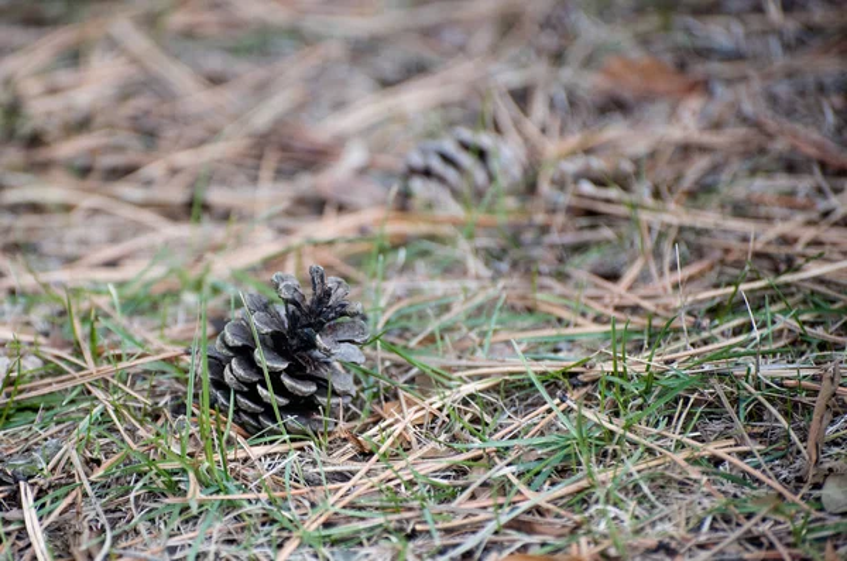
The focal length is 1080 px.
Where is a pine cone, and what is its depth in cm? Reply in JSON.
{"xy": [288, 356], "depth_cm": 35.3}
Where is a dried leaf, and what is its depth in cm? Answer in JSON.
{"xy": [822, 418], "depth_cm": 32.4}
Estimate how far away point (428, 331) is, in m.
0.394
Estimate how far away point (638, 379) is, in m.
0.348
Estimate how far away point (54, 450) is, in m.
0.343
